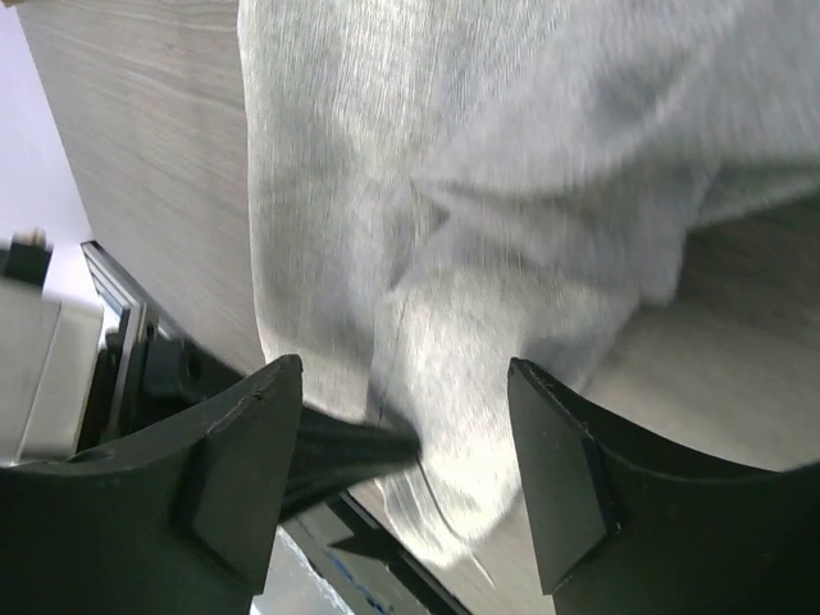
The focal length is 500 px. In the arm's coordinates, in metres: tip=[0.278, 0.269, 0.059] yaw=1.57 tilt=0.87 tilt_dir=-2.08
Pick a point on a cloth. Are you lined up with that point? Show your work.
Cloth: pixel (482, 178)
Where the gripper would land if lowered vertically: (481, 324)
Error right in the image ≈ -0.002 m
Error up in the image ≈ 0.050 m
Image right, in the arm's axes = (cos(yaw), sin(yaw)) = (cos(1.57), sin(1.57)) = (0.001, 1.000)
Image up, in the arm's axes = (-sin(yaw), cos(yaw)) = (-1.000, 0.001)
Move = error right · image right + error up · image up = -0.002 · (0.001, 1.000) + 0.050 · (-1.000, 0.001) = (-0.050, -0.002) m
Target = tip + move = (0.278, 0.269) + (-0.050, -0.002) = (0.228, 0.267) m
Length of the move = √((-0.050)² + (-0.002)²) = 0.050 m
Lined up (within 0.02 m)? 0.050 ≥ 0.02, so no
